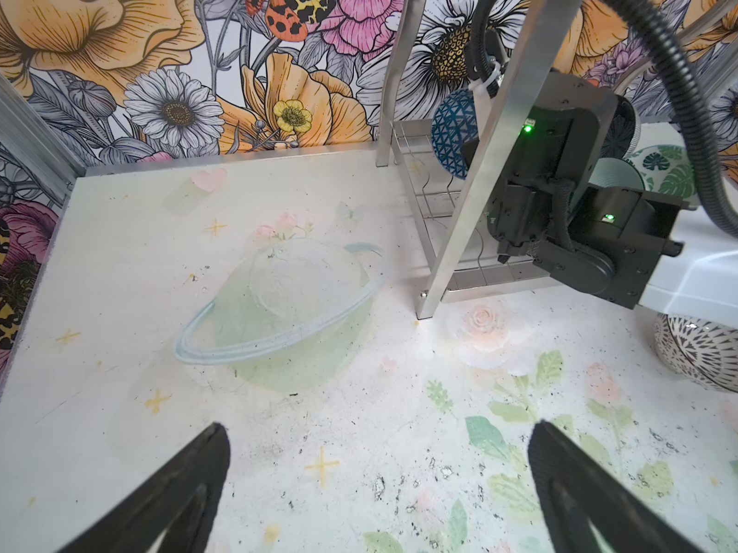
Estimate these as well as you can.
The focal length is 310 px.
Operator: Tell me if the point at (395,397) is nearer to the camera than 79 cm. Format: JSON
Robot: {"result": true}
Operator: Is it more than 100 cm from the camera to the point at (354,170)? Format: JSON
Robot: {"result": false}
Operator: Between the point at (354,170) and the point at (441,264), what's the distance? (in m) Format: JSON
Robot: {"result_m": 0.292}
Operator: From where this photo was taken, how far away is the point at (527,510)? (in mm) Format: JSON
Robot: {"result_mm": 305}
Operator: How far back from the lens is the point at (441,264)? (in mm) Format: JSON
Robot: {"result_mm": 290}
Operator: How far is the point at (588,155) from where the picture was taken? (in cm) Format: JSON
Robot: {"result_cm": 20.0}
